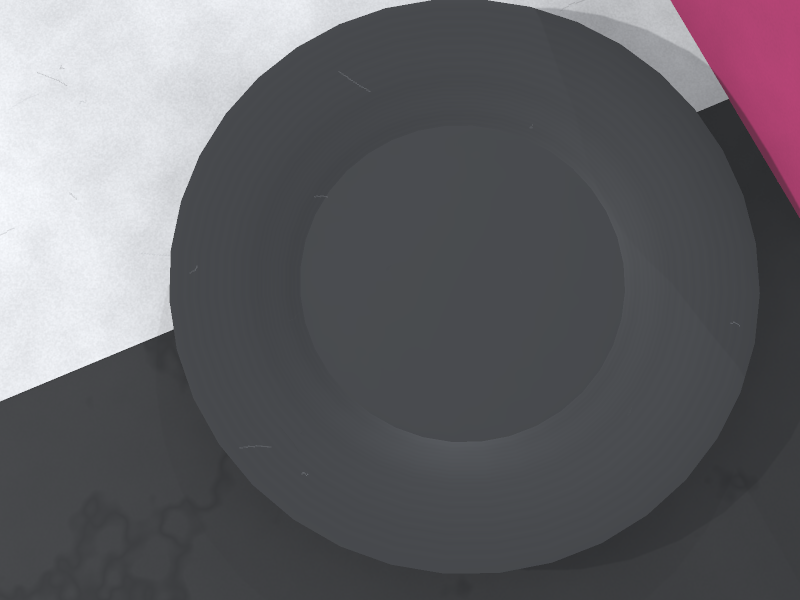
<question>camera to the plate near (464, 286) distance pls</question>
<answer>36.8 centimetres</answer>
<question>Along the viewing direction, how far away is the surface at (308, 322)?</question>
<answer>36.5 centimetres</answer>
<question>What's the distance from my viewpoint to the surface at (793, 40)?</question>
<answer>33.0 centimetres</answer>
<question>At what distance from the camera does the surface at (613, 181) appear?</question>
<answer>37.2 centimetres</answer>
